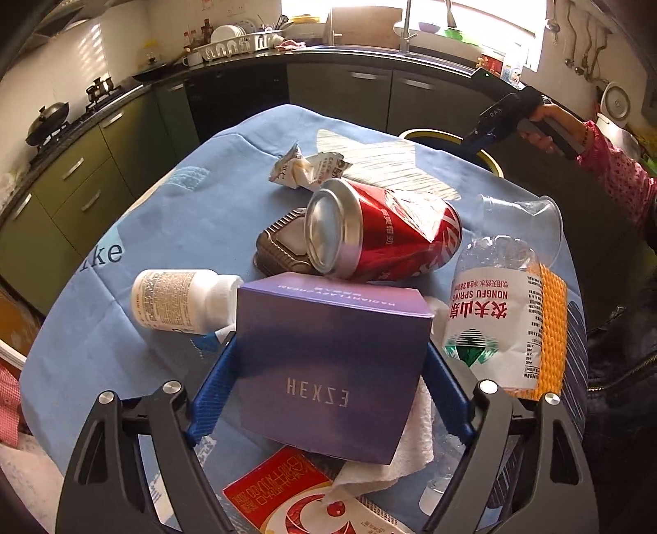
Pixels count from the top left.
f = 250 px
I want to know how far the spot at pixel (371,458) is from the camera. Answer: 8.8 cm.
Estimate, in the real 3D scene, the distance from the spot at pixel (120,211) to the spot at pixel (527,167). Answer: 193.7 cm.
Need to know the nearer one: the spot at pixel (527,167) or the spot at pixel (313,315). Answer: The spot at pixel (313,315).
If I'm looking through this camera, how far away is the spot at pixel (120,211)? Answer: 103.5 cm.
